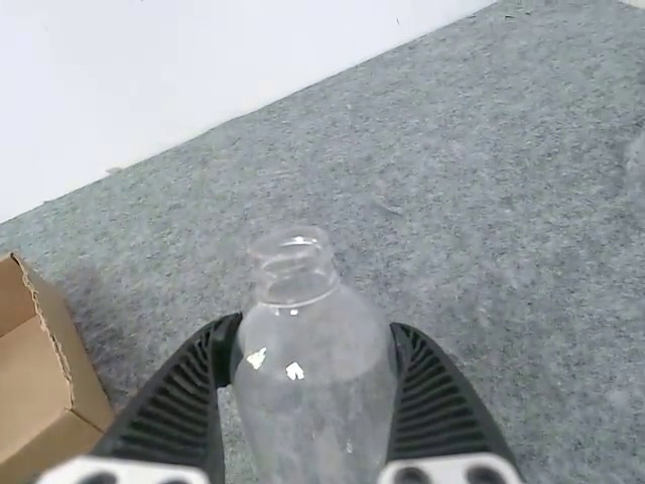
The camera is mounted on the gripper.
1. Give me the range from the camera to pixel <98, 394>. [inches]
10.5 inches
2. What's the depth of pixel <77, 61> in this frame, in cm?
38.6 centimeters
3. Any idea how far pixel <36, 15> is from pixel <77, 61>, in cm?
4.3 centimeters
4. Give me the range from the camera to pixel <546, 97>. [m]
0.375 meters
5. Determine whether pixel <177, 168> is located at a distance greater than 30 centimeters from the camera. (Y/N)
Y
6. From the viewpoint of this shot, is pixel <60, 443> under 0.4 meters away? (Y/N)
Y
